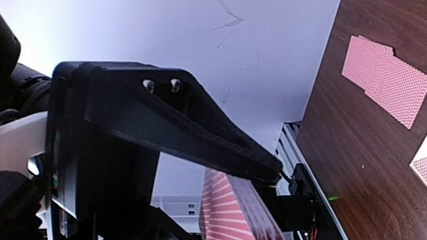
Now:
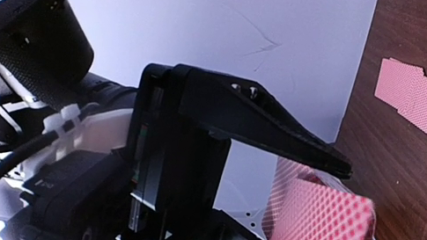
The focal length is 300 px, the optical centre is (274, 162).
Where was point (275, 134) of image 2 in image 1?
[186, 138]
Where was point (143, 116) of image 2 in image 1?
[57, 120]
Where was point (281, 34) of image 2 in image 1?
[245, 9]
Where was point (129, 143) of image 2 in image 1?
[47, 149]
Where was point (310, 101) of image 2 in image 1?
[276, 78]
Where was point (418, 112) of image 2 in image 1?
[386, 94]
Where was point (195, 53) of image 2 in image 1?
[156, 29]
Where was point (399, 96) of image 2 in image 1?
[367, 76]
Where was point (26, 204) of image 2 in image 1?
out of view
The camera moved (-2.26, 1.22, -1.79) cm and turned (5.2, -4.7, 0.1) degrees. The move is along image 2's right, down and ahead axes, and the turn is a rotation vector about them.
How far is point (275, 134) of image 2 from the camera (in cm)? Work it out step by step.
In image 1: (186, 138)
Lens distortion: small
Corrected for the turn = (186, 138) rotated by (-5.2, 4.7, -0.1) degrees = (212, 166)
Shift in x = 212 - 275 = -63 px
Pixels from centre = 212 - 274 = -62 px
Depth = (focal length × move right - pixels from centre × move ahead) / shift = (300 × (-2.26) - (-62) × (-1.79)) / (-63) = (-678 - 110.98) / (-63) = -788.98 / (-63) = 12.5 cm
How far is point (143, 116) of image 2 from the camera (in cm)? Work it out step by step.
In image 1: (57, 120)
Lens distortion: too large to triangulate
Estimated depth ≈ 12.7 cm
